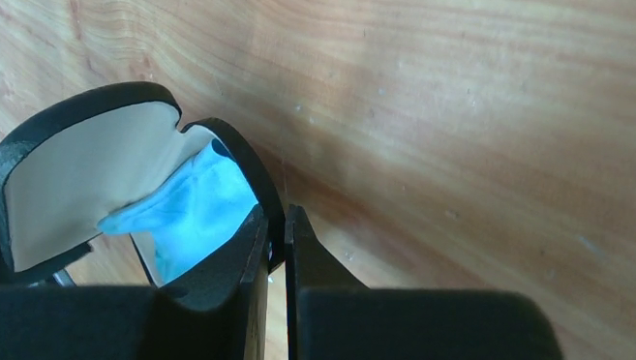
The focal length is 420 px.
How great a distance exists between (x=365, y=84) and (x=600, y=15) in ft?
0.198

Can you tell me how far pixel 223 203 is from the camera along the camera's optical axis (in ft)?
0.540

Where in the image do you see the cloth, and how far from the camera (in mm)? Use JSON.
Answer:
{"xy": [196, 206], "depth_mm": 173}

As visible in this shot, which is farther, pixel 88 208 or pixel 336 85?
pixel 88 208

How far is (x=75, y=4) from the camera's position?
0.820 ft

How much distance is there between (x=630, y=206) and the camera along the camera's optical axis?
9.2 cm

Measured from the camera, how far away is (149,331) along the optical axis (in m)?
0.033

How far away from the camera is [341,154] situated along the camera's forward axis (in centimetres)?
14.1

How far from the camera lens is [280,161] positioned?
0.534 feet

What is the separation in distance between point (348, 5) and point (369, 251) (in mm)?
80

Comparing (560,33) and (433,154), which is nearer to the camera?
(560,33)

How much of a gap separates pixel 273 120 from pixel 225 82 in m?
0.032

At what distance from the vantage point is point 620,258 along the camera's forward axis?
0.097m

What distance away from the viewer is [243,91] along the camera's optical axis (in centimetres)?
16.5

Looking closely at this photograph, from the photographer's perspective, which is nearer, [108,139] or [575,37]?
[575,37]

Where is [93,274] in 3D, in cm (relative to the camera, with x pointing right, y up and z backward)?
(-20.5, -8.6, -37.3)

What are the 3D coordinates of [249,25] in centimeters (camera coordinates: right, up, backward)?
(-2.6, 5.9, -15.4)

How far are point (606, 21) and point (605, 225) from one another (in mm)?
44
